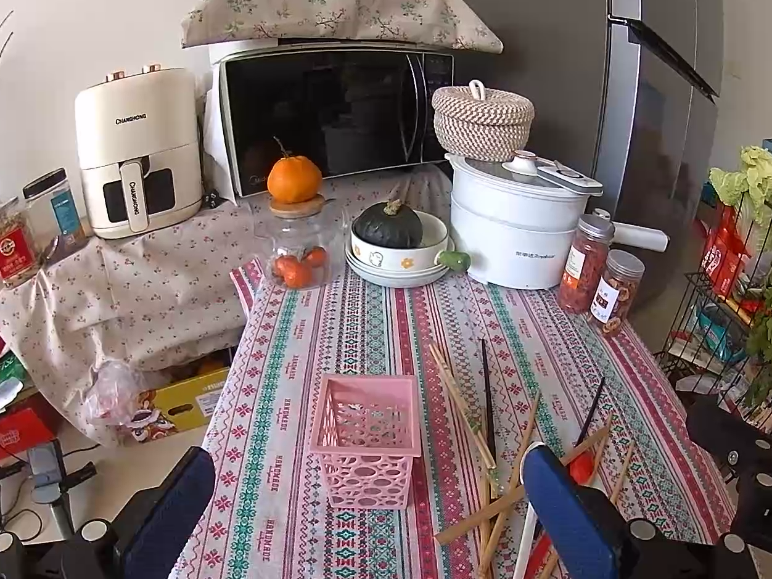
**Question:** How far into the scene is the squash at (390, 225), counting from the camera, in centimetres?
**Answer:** 53.3 cm

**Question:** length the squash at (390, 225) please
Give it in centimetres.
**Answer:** 10.4 cm

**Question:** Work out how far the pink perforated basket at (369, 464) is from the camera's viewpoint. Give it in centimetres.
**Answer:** 26.7 cm

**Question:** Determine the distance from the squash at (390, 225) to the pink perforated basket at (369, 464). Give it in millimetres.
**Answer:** 374 mm

